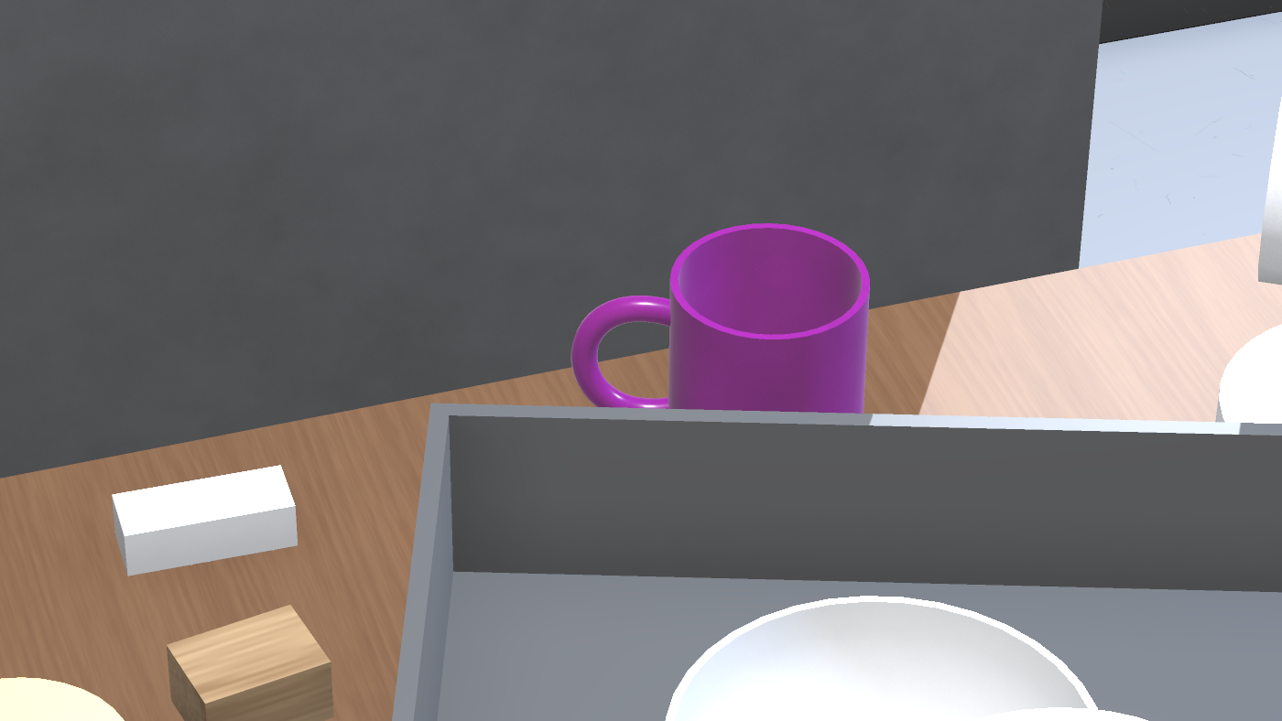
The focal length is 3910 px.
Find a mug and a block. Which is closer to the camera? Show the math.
Mug: pixel (755, 299), depth: about 148.9 cm
Block: pixel (252, 672), depth: about 134.9 cm
Depths: 134.9 < 148.9
Closer: block
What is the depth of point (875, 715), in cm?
134.3
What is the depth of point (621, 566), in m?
1.425
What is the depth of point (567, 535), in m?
1.417
